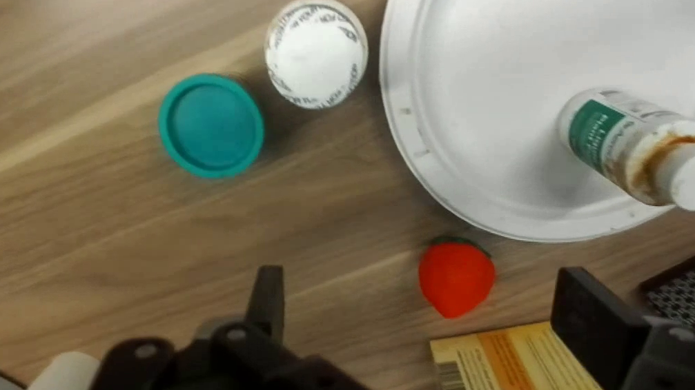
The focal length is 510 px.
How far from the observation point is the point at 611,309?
0.427 feet

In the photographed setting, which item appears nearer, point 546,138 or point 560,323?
point 560,323

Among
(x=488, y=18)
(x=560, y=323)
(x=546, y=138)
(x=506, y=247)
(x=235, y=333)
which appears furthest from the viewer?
(x=506, y=247)

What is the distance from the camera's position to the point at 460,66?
0.290 m

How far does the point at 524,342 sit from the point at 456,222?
0.096 meters

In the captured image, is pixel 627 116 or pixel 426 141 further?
pixel 426 141

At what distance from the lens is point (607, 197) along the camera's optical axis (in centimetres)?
31.0

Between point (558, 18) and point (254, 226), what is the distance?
212 millimetres

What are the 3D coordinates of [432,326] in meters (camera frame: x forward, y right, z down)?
(0.359, 0.060, 0.094)

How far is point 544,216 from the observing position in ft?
1.022

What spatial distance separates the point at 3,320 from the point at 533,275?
0.369m

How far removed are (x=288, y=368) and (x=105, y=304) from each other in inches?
11.68

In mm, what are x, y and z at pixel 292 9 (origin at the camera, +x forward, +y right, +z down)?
(209, -23, -76)

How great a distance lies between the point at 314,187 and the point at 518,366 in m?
0.173

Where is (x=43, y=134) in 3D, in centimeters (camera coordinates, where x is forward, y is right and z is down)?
(29.6, -18.1, -3.6)

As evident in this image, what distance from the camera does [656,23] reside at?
11.09 inches

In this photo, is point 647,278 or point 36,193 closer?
point 36,193

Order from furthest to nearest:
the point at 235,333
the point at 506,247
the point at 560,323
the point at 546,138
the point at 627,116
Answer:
the point at 506,247
the point at 546,138
the point at 627,116
the point at 560,323
the point at 235,333

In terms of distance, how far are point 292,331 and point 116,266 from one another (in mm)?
128

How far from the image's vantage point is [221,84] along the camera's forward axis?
0.236m

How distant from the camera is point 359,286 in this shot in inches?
13.54

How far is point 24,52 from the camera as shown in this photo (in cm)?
27.9

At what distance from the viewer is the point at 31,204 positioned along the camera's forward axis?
312 millimetres
